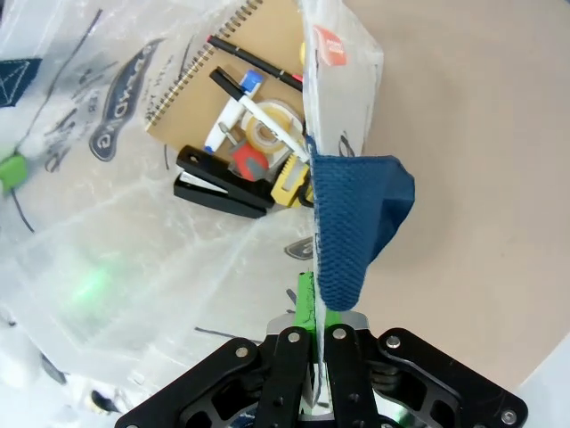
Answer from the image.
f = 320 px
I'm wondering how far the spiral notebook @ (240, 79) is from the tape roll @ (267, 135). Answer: 65 millimetres
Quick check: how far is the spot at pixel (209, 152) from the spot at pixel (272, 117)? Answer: 80 millimetres
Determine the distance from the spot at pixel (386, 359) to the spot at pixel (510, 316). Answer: 407 millimetres
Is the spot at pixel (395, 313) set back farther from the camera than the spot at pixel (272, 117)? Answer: Yep
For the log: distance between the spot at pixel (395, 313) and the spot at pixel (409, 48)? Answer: 329 millimetres
